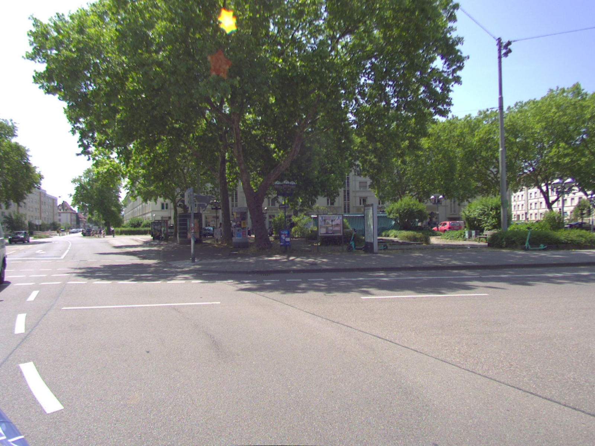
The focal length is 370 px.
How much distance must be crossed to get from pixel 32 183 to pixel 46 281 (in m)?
44.9

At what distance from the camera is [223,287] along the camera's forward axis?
10287 millimetres

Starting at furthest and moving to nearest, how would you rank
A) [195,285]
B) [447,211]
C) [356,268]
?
1. [447,211]
2. [356,268]
3. [195,285]

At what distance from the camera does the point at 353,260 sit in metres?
16.9

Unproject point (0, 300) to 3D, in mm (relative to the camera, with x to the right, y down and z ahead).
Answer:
(-6658, 1683, 8021)

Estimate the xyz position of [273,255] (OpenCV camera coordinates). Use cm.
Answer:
(-140, 183, 2120)

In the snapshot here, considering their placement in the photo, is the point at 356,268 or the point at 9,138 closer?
the point at 356,268

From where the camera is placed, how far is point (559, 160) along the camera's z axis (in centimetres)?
4612

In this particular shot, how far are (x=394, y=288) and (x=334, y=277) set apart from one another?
9.95ft

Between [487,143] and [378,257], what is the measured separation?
138ft

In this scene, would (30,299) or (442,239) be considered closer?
(30,299)

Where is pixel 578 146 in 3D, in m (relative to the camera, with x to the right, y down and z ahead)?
(34.45, -9.15, 47.33)

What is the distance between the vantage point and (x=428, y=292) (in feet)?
30.3

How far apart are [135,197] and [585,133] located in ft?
184

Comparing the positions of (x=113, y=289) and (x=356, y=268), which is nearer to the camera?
(x=113, y=289)

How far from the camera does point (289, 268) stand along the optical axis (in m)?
14.7

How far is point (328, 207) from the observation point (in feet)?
237

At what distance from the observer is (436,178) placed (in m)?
46.6

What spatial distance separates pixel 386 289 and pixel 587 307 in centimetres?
406

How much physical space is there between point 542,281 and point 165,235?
43.6 metres

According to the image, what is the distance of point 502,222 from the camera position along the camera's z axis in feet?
87.6

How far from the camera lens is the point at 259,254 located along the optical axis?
21466 millimetres

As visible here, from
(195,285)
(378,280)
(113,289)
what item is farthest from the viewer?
(378,280)
